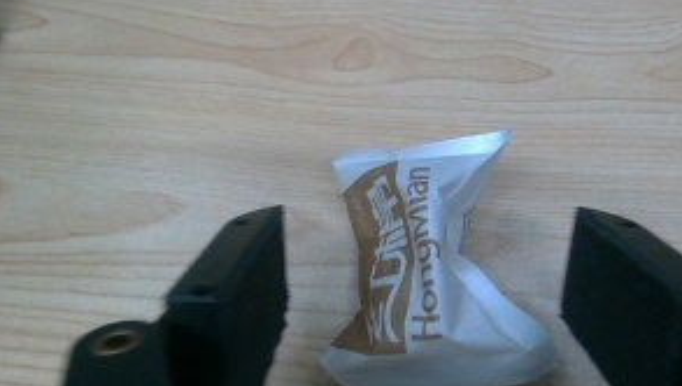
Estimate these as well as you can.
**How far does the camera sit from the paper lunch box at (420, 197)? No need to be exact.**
I don't see the paper lunch box anywhere in the frame.

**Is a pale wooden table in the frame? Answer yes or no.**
yes

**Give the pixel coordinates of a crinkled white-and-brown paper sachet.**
(427, 277)

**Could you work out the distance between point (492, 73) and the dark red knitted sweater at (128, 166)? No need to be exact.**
No dark red knitted sweater in view, so I can't say.

